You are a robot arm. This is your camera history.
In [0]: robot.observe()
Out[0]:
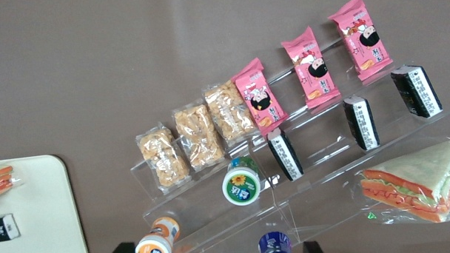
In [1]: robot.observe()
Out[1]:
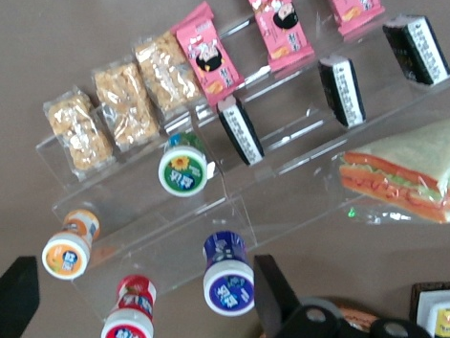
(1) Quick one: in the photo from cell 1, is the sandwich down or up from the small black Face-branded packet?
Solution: Down
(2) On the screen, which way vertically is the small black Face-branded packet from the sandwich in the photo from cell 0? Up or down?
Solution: Up
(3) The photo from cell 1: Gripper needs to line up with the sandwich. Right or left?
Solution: Right
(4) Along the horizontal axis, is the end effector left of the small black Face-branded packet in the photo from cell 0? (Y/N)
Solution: Y
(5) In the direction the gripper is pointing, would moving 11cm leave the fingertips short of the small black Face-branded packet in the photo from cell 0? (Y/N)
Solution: Y
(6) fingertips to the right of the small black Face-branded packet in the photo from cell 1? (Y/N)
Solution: N
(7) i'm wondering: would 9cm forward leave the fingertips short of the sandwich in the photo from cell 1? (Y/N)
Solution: Y
